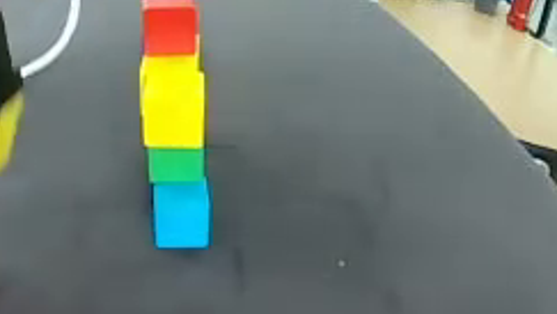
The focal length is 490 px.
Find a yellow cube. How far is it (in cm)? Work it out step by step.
Position in the image: (170, 90)
Edge pixels: (143, 108), (205, 108)
Apparent size = 205 - 143 = 62 px
Real size: about 3.1 cm
Depth = focal length * real size / apparent size = 490 * 3.1 / 62 = 24.5 cm
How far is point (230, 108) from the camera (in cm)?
39.9
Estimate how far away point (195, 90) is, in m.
0.231
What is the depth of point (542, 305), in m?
0.252
